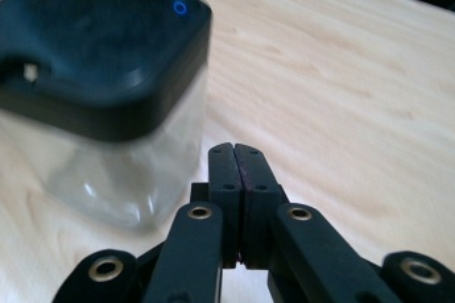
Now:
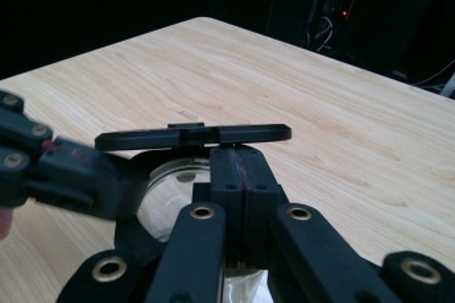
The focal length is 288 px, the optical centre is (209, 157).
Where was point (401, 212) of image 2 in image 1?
[407, 122]
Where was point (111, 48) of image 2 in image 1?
out of view
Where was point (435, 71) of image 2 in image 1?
hidden
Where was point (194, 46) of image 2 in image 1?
out of view
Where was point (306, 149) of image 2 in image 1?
[301, 59]
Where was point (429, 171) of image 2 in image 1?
[437, 84]
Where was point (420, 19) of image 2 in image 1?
out of view
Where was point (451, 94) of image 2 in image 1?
hidden
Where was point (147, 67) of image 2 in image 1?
out of view
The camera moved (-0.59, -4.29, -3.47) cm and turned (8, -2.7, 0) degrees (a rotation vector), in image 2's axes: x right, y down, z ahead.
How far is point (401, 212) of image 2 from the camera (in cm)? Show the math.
In image 1: (407, 122)
Lens distortion: small
Without the rotation = (407, 122) rotated by (-8, 2.7, 0) degrees = (426, 162)
Disparity in y = 162 - 212 = -50 px
Pixels from centre = 162 - 157 = 5 px
Depth = (focal length * move down - pixels from centre * move ahead) / disparity = (288 * (-4.29) - 5 * (-3.47)) / (-50) = (-1235.52 - (-17.35)) / (-50) = -1218.17 / (-50) = 24.4 cm
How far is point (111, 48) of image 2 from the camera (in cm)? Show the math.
In image 1: out of view, so can't triangulate
Depth: about 46.3 cm
